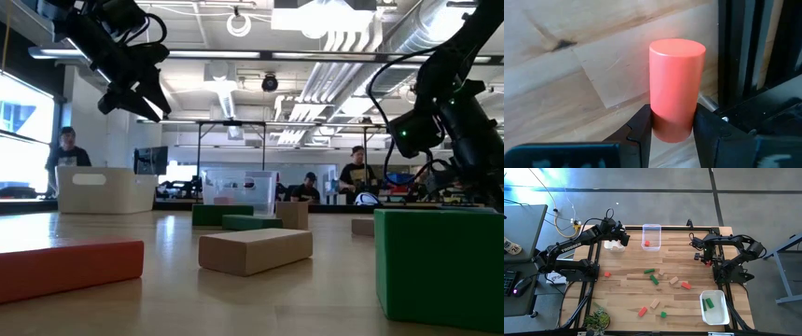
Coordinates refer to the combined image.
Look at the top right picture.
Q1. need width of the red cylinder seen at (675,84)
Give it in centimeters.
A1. 2.8

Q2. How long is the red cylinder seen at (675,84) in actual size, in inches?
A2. 2.5

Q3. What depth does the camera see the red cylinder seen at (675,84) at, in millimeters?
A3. 77

